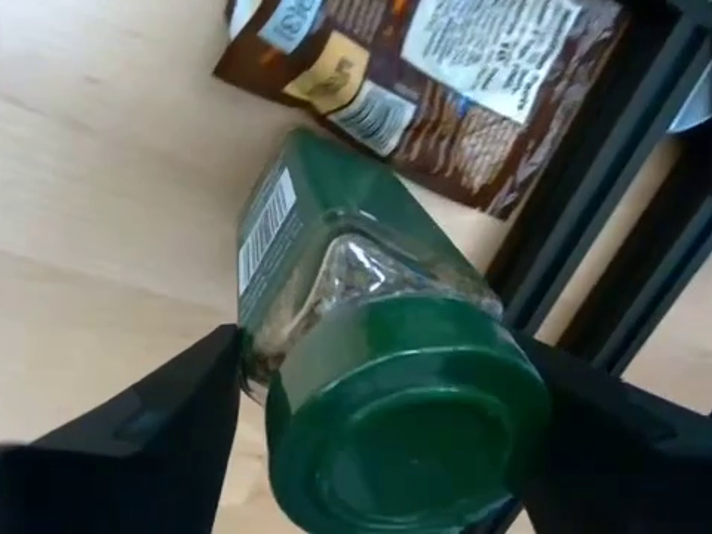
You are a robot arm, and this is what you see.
**please estimate depth for the green-lidded jar near x=340, y=297**
8.2 cm

**distance camera the lid near x=407, y=430**
6.9 cm

**Estimate the camera's range to the flat brown sachet near x=473, y=74.**
15.9 cm

**Of the spot at pixel x=689, y=378 and the spot at pixel x=555, y=159, is the latter farther from the camera? (Y/N)**
N

**Compare the spot at pixel x=177, y=505 with the spot at pixel x=123, y=309: which one is closer to the camera?**
The spot at pixel x=177, y=505

**What is the depth value of the spot at pixel x=68, y=327?**
15.9 cm

**What distance separates the spot at pixel x=254, y=353 from the camera?**
9.2 cm

**If you measured straight from the lid near x=407, y=430 to the flat brown sachet near x=473, y=74 with a ruler, what would you get?**
12.7 cm

